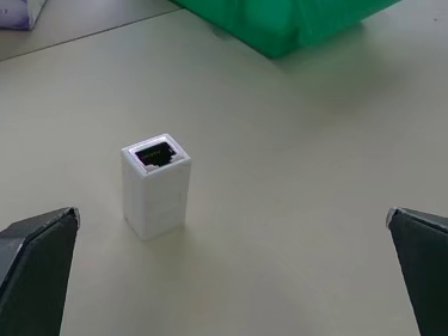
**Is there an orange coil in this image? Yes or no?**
No.

**Find the coupler. Give the pixel, then the depth in millimeters.**
(158, 187), 169mm

